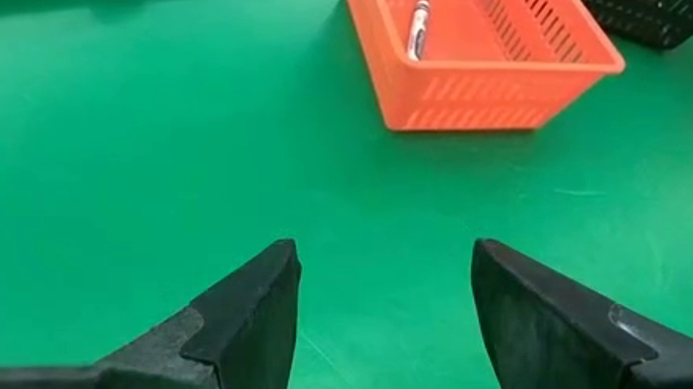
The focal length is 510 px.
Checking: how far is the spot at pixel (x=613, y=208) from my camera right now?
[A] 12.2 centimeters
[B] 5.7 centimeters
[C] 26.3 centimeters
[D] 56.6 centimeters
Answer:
[C]
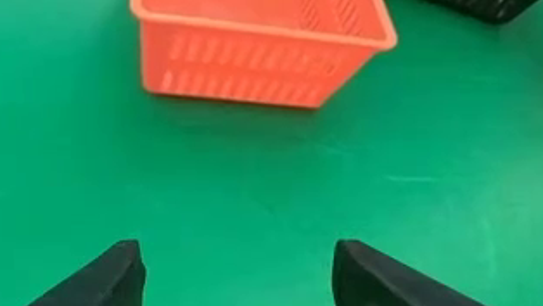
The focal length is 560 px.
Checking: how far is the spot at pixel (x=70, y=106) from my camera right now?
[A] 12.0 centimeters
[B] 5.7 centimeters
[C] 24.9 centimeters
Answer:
[C]
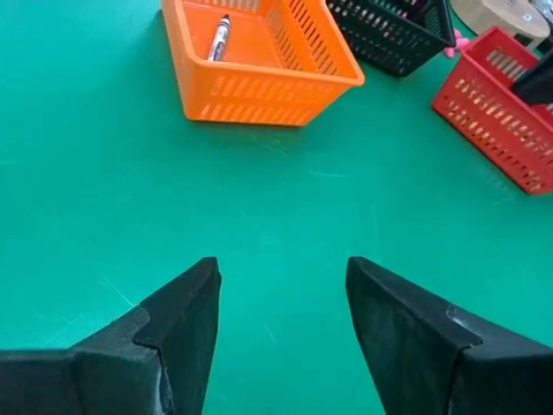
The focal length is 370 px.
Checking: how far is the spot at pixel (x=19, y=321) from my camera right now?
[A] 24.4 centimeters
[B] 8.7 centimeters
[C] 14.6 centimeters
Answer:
[C]
